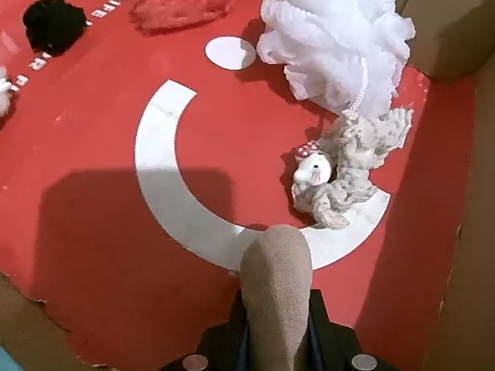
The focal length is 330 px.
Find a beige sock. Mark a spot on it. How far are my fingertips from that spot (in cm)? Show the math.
Where the fingertips would meet: pixel (276, 306), depth ≈ 12.9 cm
Beige sock: pixel (275, 270), depth ≈ 9.9 cm
Forward = object depth - fingertip depth = 9.9 - 12.9 = -3.0 cm
Right of the fingertips ≈ -0.1 cm
Down from the fingertips ≈ -2.0 cm
Straight-line distance = √(forward² + right² + down²) = √((-3.0)² + (-0.1)² + (-2.0)²) = 3.6 cm
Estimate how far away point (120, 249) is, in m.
0.128
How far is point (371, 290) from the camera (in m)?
0.141
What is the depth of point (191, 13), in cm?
17.1
